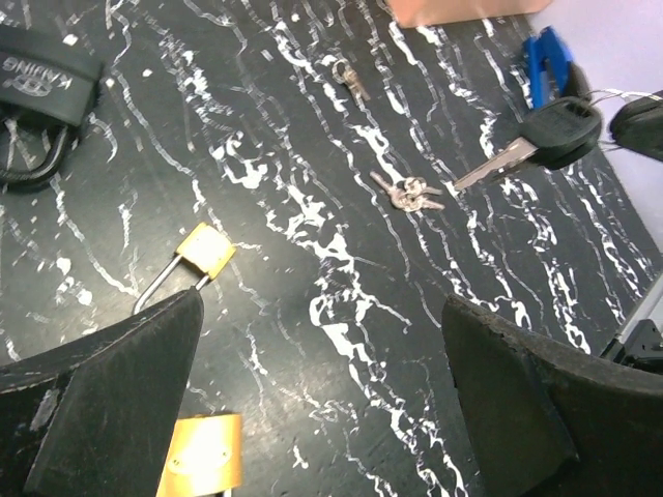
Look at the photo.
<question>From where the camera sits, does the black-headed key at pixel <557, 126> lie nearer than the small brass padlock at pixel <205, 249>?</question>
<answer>Yep</answer>
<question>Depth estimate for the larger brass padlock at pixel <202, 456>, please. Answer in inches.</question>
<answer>8.6 inches</answer>
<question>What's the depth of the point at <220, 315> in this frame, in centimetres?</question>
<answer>26.2 centimetres</answer>
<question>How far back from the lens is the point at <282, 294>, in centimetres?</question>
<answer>28.6 centimetres</answer>
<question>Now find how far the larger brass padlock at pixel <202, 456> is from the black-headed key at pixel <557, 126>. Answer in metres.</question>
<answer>0.236 metres</answer>
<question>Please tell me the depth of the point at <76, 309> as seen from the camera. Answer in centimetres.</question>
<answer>22.5 centimetres</answer>
